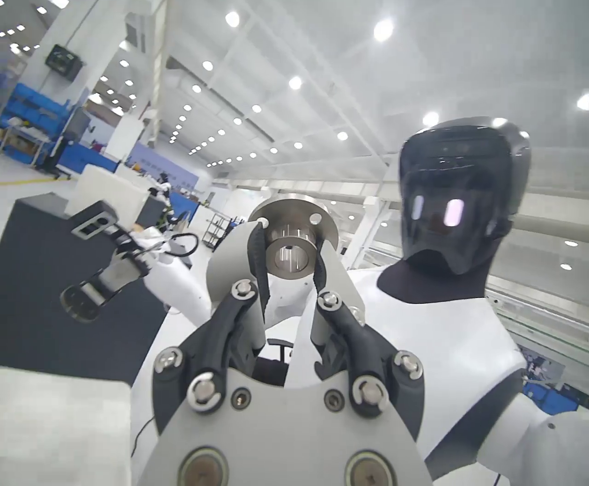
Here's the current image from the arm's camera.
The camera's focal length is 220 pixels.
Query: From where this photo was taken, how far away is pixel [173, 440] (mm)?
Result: Approximately 50 mm.
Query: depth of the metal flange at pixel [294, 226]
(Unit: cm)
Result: Approximately 12.8 cm.
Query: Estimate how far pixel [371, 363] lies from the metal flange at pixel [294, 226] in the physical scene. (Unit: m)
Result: Approximately 0.080 m.
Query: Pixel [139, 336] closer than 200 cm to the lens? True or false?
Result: True.
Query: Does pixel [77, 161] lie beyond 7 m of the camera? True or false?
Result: False.
